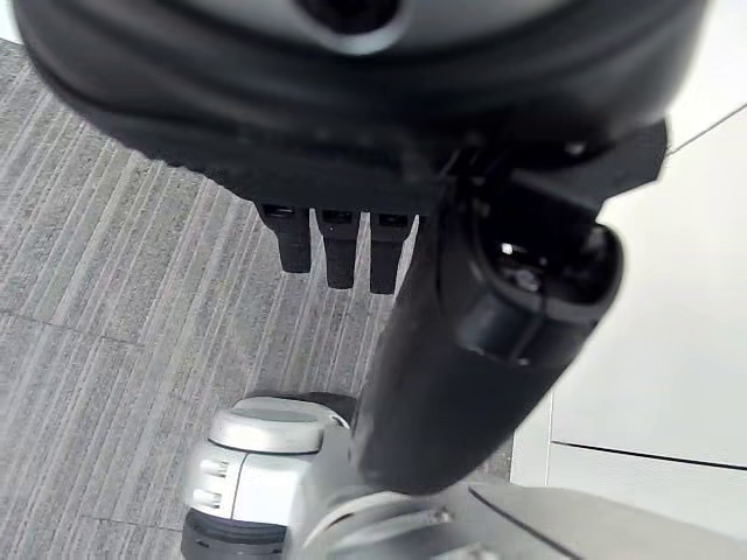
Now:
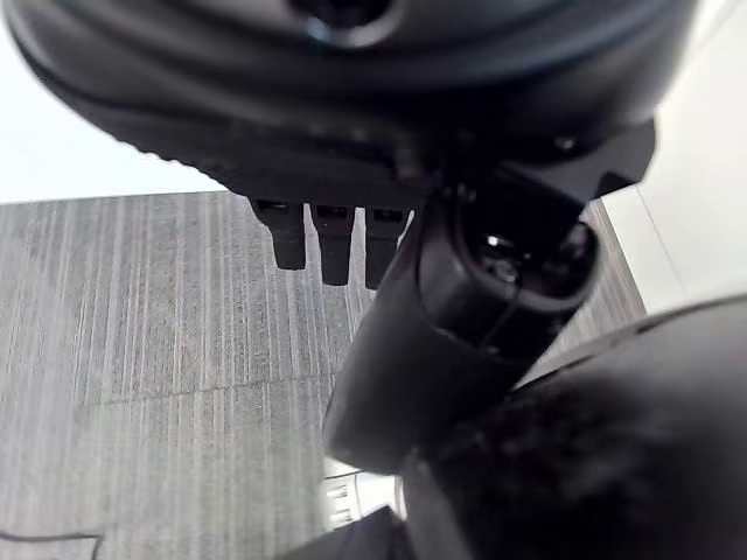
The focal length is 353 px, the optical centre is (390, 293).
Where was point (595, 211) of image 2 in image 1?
hidden
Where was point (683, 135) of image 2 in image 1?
[632, 231]
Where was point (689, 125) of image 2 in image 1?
[642, 222]
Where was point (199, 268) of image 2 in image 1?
[8, 147]
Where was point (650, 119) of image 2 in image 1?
on the gripper
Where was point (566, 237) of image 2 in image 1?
on the gripper
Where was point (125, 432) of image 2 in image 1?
out of view
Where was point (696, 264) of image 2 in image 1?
[580, 382]
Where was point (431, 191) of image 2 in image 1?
on the gripper
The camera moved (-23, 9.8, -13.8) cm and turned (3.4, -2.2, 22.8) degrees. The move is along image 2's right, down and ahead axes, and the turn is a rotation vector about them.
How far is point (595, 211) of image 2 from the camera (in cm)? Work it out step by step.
In image 1: hidden, so can't triangulate
Depth by eye ≈ 89.4 cm
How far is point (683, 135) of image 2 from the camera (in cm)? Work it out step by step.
In image 1: (632, 231)
Lens distortion: small
With the camera's turn undone = (632, 231) rotated by (-3.4, 2.2, -22.8) degrees = (608, 159)
Shift in x = 608 − 683 = -75 px
Pixels from centre = 608 − 390 = 218 px
Depth = (focal length × move right − pixels from centre × move ahead) / shift = (353 × (-23) − 218 × (-13.8)) / (-75) = (-8119 − (-3008.4)) / (-75) = -5110.6 / (-75) = 68.1 cm
